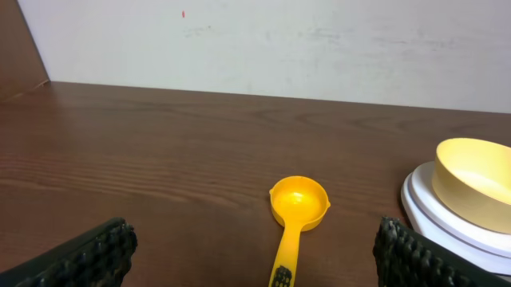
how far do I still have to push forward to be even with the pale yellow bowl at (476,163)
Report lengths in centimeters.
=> approx. 19.9 centimeters
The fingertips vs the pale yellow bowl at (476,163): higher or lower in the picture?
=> lower
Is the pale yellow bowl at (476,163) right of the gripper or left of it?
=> right
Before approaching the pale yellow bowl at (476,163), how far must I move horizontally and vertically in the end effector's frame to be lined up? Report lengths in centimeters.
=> right 26.6 centimeters / down 8.7 centimeters
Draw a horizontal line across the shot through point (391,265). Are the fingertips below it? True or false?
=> false
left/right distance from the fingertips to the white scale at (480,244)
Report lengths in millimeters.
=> right 217 millimeters
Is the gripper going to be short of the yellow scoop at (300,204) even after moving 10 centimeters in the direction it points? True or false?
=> true
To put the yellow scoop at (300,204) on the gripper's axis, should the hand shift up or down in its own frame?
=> down
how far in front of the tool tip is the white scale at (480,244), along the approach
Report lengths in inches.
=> approx. 4.4 inches
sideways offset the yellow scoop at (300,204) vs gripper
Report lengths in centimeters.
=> right 5.2 centimeters
